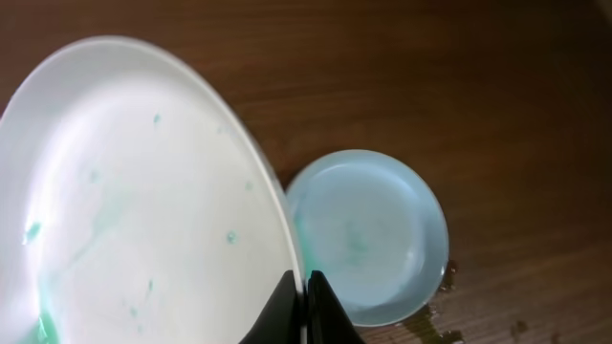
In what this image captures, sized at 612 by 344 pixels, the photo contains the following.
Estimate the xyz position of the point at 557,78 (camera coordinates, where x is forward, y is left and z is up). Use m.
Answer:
(0.473, -0.391, 0.142)

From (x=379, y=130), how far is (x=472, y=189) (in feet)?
0.45

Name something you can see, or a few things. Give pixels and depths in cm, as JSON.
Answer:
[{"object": "worktop", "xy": [497, 77], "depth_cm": 45.5}]

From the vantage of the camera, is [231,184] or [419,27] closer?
[231,184]

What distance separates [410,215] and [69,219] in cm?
31.6

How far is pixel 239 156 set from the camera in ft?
0.31

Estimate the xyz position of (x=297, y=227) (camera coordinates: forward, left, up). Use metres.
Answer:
(0.324, 0.006, -0.060)

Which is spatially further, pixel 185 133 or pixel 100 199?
pixel 100 199

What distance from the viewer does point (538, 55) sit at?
48.5 cm

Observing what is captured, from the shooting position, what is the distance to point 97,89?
0.12 m

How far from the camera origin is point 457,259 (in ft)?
1.15

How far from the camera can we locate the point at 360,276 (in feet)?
1.07

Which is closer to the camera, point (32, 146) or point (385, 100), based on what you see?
point (32, 146)

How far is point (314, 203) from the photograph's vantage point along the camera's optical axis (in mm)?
335

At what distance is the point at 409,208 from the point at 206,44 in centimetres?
32.5

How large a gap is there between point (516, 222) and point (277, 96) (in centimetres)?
33.3

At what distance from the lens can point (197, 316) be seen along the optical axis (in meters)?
0.11

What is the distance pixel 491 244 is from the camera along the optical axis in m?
0.36
